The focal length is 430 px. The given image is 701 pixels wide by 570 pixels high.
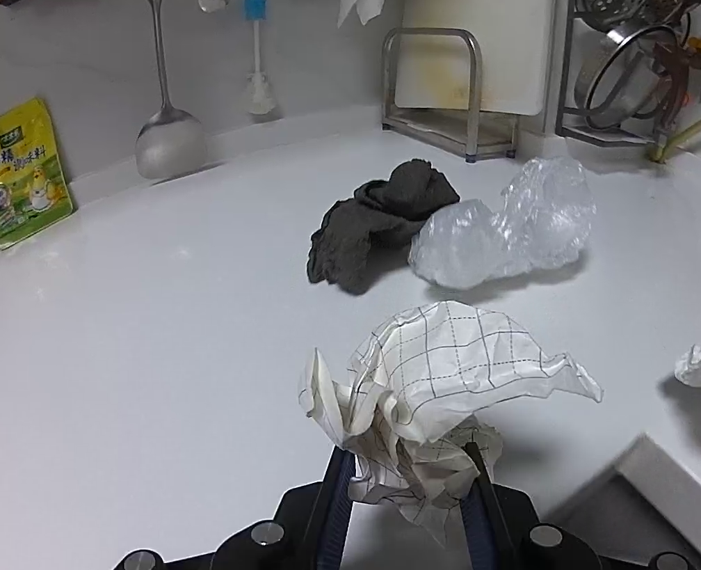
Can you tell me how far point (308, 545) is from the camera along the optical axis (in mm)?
72

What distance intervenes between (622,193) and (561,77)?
16.6 cm

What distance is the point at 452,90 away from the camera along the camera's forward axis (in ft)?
1.630

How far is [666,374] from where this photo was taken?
7.56 inches

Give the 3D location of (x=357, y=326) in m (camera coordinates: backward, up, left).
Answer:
(-0.246, -0.024, -0.004)

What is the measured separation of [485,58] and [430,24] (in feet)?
0.437

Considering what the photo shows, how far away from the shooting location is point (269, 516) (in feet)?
0.490

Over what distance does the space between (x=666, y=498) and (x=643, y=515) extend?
0.95 inches

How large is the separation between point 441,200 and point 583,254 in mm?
139

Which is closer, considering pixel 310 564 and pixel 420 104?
pixel 310 564

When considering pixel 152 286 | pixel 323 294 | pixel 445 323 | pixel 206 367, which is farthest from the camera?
pixel 152 286

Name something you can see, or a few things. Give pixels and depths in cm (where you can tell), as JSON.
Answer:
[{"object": "clear plastic bag", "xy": [504, 226]}, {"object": "dark cloth", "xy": [379, 223], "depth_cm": 26.0}]

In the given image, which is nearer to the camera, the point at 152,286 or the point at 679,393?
the point at 679,393

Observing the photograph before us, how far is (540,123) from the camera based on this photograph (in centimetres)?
48.8

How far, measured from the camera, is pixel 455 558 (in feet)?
0.421

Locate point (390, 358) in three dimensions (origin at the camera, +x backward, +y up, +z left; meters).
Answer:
(-0.099, -0.017, -0.009)

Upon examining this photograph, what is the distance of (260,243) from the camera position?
0.346 meters

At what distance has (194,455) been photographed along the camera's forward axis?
0.176 meters
